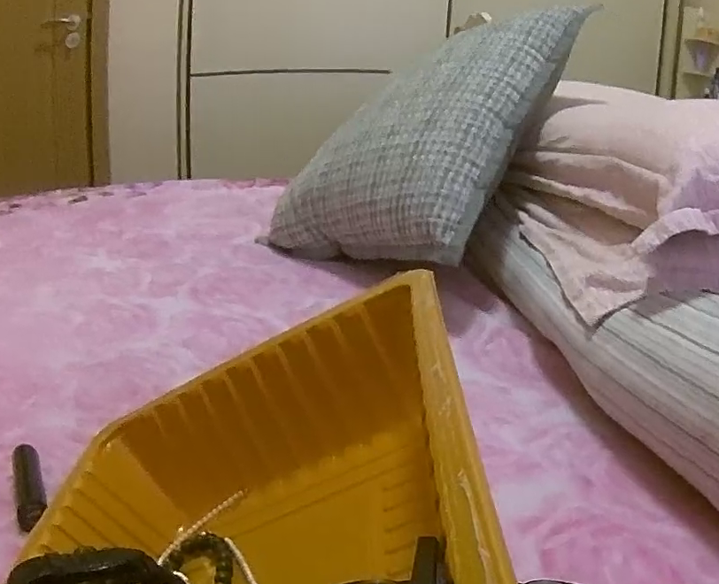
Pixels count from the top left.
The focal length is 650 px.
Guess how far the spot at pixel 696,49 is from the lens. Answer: 2.04 meters
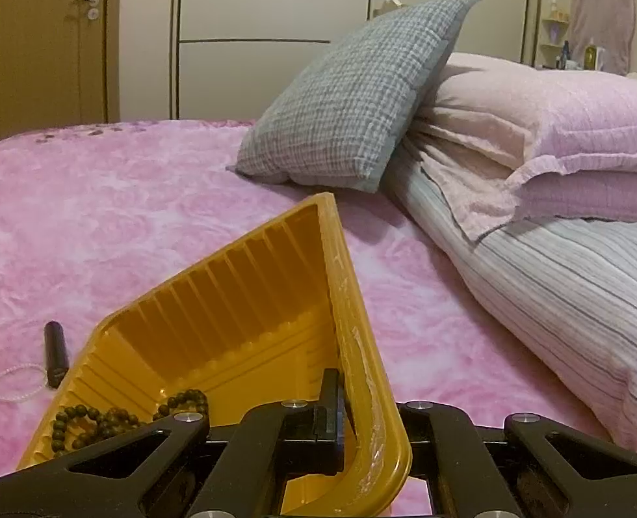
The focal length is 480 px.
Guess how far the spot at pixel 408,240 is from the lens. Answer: 0.62 meters
